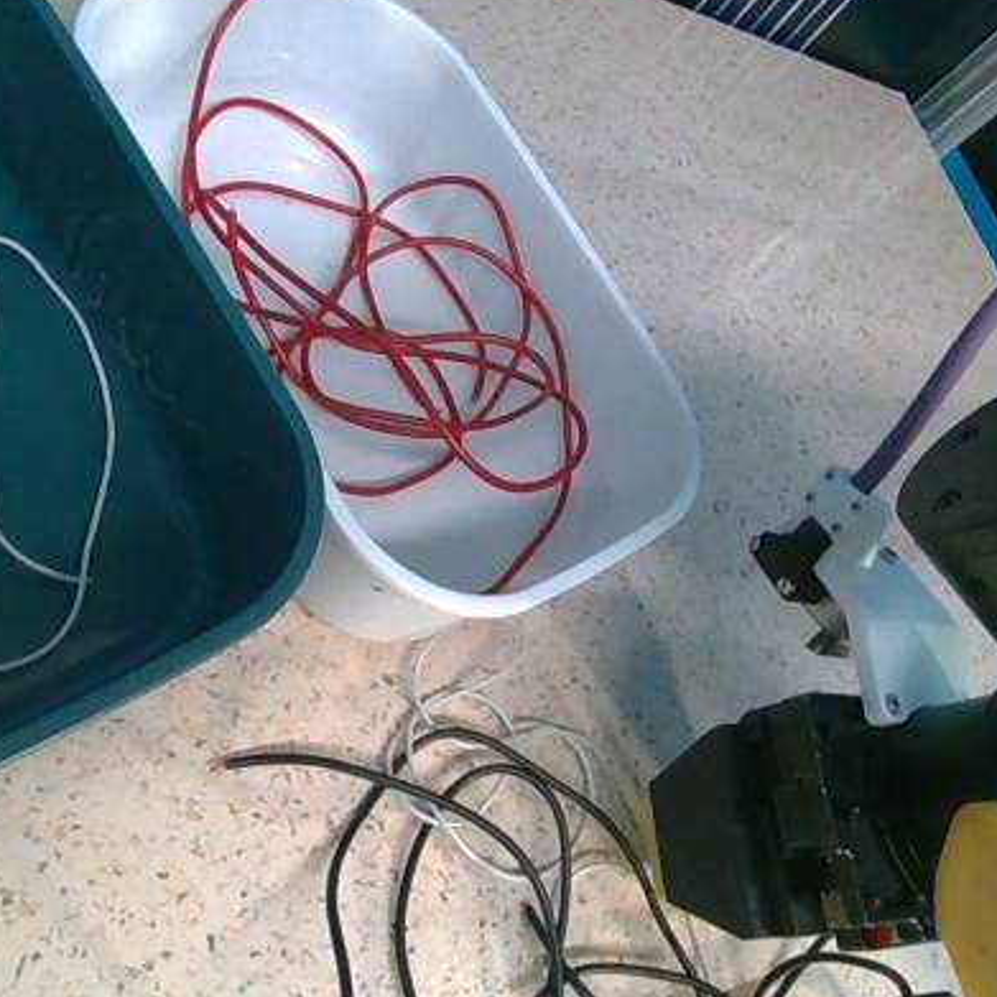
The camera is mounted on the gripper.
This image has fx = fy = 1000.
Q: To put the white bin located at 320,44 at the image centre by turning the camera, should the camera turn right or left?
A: Left.
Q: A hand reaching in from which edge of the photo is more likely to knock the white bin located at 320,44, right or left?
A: Left.
